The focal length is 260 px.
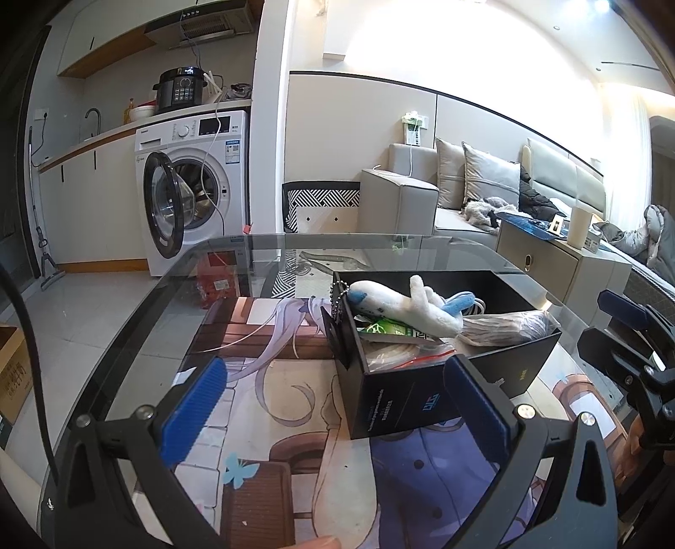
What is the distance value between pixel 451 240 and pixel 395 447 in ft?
1.84

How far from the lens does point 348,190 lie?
1.69 meters

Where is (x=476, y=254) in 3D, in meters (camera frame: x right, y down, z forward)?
(0.347, -0.066, 0.571)

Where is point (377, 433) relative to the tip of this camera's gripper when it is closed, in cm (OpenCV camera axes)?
(3.0, 7.4, 3.1)

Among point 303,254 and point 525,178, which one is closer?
point 303,254

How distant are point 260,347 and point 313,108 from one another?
1667 mm

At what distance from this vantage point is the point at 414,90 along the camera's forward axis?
139.6 centimetres

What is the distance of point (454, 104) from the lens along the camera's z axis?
1.45 metres

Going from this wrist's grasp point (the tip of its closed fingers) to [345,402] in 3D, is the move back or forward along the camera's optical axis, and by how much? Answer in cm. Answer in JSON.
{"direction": "forward", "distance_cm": 4.8}

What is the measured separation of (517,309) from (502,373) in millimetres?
88

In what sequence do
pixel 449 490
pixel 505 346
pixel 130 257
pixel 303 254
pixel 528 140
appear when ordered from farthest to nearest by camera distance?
pixel 528 140, pixel 130 257, pixel 303 254, pixel 505 346, pixel 449 490

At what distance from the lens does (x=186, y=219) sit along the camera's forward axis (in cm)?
97.2

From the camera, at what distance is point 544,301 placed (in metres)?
0.35

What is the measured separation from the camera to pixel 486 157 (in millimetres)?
1264

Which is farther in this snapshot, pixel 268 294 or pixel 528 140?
pixel 528 140

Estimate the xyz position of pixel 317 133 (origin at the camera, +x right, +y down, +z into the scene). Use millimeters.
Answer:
(-123, -960, 1498)

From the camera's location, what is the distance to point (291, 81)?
130.4 cm

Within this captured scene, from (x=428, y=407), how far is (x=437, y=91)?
203.7cm

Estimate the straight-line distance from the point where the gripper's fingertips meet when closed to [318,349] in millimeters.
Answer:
118

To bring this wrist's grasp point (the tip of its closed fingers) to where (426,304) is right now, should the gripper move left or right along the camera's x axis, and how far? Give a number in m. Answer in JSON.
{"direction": "right", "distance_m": 0.064}

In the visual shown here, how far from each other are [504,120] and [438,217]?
1337 mm

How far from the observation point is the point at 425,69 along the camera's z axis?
4.391 ft

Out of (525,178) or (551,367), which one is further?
(525,178)

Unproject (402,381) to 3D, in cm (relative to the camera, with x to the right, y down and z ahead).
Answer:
(3.7, 5.6, 13.4)

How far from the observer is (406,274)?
0.780 feet

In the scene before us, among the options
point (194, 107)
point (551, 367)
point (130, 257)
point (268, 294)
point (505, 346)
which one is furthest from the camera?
point (130, 257)

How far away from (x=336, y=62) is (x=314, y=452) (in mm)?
1958
